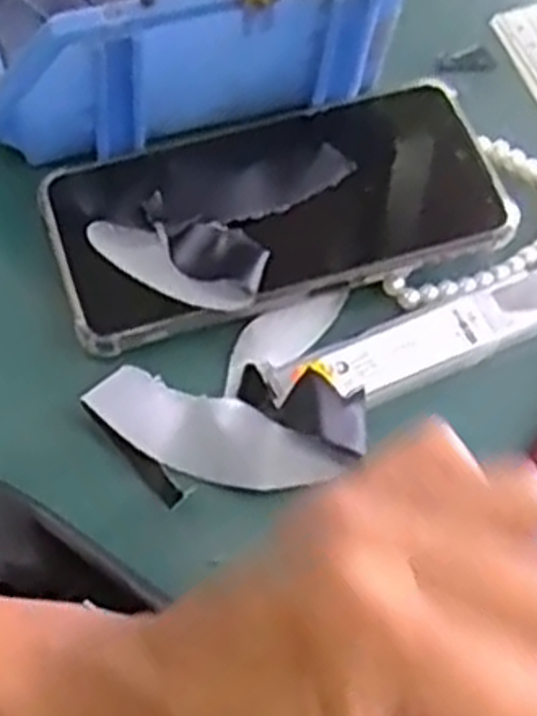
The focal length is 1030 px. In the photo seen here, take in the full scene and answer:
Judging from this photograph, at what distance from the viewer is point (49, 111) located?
14.90 inches

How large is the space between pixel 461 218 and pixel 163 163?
113 millimetres

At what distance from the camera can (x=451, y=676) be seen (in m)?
0.20

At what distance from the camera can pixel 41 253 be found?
38.8cm

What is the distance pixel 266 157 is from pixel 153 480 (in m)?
0.13

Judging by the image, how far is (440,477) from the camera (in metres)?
0.23

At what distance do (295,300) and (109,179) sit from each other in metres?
0.09

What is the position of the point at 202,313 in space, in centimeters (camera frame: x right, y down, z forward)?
(-2.4, -1.6, 37.1)

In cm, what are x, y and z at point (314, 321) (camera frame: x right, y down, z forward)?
(1.7, -1.3, 38.5)

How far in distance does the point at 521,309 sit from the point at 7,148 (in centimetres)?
20.4

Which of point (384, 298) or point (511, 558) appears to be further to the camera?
point (384, 298)

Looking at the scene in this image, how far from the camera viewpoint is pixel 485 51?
1.514ft

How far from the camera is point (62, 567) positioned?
295 mm

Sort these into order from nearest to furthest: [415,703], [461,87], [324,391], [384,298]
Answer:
1. [415,703]
2. [324,391]
3. [384,298]
4. [461,87]

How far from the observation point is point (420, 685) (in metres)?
0.20

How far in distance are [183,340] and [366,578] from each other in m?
0.19

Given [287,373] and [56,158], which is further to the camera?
[56,158]

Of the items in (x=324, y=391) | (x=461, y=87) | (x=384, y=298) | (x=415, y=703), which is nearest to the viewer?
(x=415, y=703)

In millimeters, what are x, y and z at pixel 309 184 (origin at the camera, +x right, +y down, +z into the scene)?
(15, -65, 395)

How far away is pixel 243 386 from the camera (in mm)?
367

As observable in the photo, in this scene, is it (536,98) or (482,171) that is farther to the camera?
(536,98)

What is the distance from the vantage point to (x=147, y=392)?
352 mm
